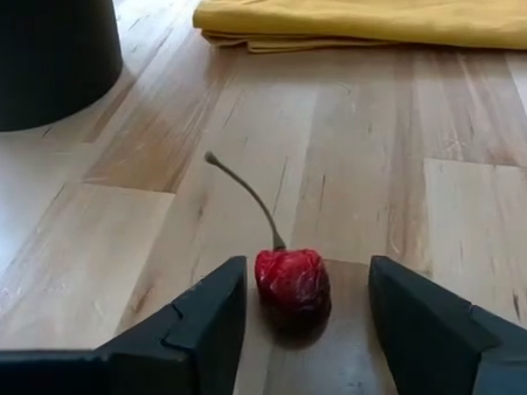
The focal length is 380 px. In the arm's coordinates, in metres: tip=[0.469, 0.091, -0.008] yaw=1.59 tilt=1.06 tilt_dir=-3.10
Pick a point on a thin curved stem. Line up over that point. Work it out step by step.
Thin curved stem: at (277, 238)
Going straight down, the gripper lands at: (315, 276)
Gap right in the picture: about -0.012 m
Gap up in the picture: about 0.017 m
Picture right, in the arm's axes = (cos(yaw), sin(yaw)) = (cos(1.59), sin(1.59)) = (-0.019, 1.000)
Picture up, in the arm's axes = (-sin(yaw), cos(yaw)) = (-1.000, -0.019)
Move = gap right * picture right + gap up * picture up = -0.012 * (-0.019, 1.000) + 0.017 * (-1.000, -0.019) = (-0.017, -0.012) m
New position = tip + move = (0.469, 0.091) + (-0.017, -0.012) = (0.452, 0.079) m
Distance to move = sqrt((-0.017)^2 + (-0.012)^2) = 0.021 m
Lined up already (within 0.02 m)? 0.021 >= 0.02, so no
